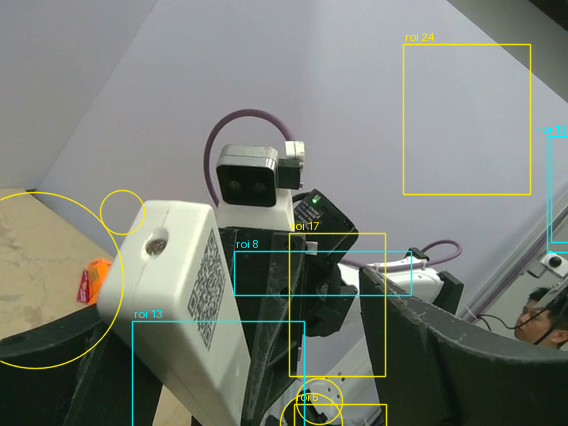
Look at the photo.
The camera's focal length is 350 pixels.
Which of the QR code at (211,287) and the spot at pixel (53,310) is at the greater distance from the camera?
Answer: spot at pixel (53,310)
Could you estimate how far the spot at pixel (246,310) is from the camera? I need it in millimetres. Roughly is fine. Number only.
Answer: 234
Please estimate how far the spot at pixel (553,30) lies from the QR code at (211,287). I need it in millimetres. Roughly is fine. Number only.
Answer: 2575
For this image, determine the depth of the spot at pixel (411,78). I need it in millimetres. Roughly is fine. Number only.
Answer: 774
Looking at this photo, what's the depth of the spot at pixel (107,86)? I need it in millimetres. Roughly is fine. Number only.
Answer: 821
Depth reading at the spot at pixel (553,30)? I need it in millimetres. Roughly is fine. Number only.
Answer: 1914
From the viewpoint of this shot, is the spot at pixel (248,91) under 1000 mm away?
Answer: yes
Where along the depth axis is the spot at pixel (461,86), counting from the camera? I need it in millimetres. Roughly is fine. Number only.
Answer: 769
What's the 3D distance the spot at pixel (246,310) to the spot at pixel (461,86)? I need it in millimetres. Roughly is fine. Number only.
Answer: 764
